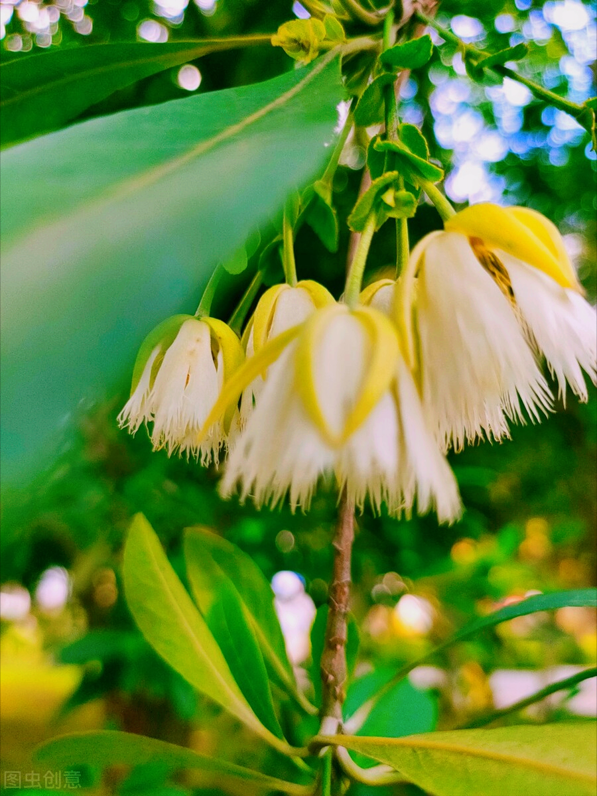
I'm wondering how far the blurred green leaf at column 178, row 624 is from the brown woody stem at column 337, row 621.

32 mm

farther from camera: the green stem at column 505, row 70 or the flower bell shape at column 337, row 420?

the green stem

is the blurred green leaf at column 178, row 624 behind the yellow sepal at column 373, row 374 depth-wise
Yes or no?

yes

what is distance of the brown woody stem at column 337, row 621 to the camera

162 mm

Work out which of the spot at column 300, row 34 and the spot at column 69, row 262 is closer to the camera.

the spot at column 69, row 262

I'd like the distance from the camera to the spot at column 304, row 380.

113 mm

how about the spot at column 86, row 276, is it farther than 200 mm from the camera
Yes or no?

no

